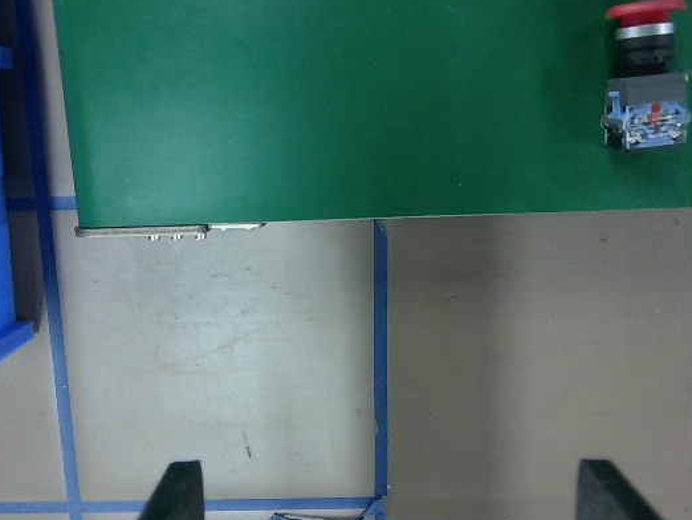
(1) Where along the depth axis is the spot at column 485, row 471, counting from the camera? Report lengths in inches. Round it. Number only.
Solution: 19
(2) Now find how far the spot at column 325, row 474 is from the spot at column 418, row 121. Report lengths in inches. Round it. Number only.
Solution: 11
(3) Which is further into the scene, the spot at column 597, row 281 or the spot at column 436, row 25?
Solution: spot at column 597, row 281
(4) Is the spot at column 204, row 368 nearer to the camera than the spot at column 418, row 121, or the other way round?
Solution: spot at column 418, row 121
(5) What's the range from the camera to the spot at column 325, row 474? Report lengths in inches. Round it. Number only.
Solution: 19
(6) What's the distance to the spot at column 41, row 478 from the camera position? Report lengths in inches. Round it. Number only.
Solution: 19
